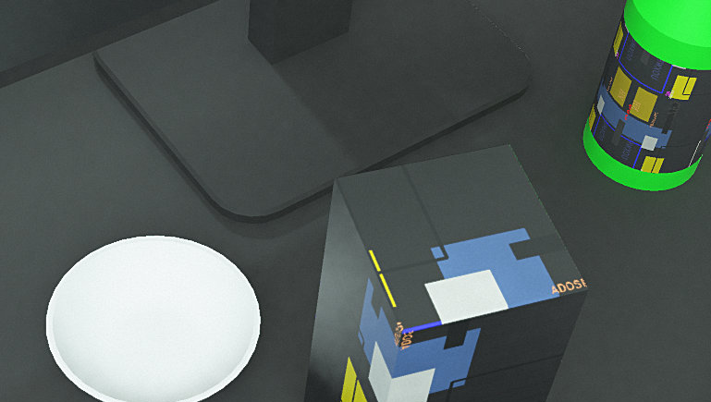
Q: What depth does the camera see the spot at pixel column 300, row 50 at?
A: 811 mm
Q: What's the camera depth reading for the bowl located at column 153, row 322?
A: 689 mm
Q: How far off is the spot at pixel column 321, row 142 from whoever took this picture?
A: 770 mm
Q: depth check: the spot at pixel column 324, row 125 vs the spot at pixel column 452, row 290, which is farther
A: The spot at pixel column 324, row 125
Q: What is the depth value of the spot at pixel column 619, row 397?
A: 693 mm
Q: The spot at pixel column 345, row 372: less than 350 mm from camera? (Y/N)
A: N
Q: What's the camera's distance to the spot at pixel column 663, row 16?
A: 702 mm
